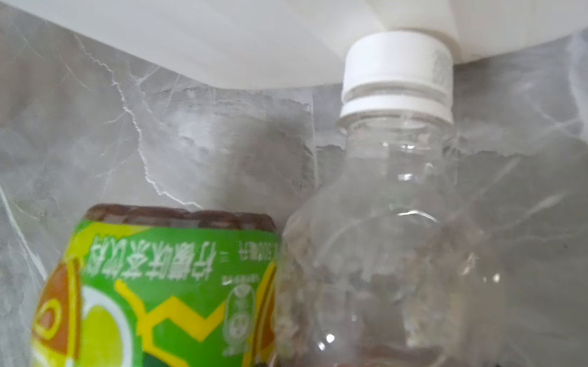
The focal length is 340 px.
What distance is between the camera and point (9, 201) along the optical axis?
0.866 feet

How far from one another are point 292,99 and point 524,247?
0.104 meters

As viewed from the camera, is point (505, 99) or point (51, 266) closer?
point (505, 99)

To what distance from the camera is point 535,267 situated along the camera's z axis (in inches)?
3.62

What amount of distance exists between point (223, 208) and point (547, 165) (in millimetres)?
130

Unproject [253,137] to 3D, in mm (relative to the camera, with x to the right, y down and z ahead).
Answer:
(-16, -19, 159)

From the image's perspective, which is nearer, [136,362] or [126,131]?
[136,362]

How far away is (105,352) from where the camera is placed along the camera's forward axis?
0.297 feet

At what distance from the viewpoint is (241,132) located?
16.4 centimetres

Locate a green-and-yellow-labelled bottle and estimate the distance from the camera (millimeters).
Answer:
(135, 333), 90 millimeters

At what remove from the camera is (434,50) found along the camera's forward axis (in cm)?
8.0

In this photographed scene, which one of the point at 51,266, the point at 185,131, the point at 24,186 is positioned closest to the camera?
the point at 185,131

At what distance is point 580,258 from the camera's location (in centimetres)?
8.5

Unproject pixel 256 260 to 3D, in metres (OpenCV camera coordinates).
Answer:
(-0.009, 0.020, 0.099)

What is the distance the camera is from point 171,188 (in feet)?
0.604

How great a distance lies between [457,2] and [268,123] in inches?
3.86

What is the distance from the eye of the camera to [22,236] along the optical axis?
0.251 m

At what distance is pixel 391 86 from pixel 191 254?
6.3 cm
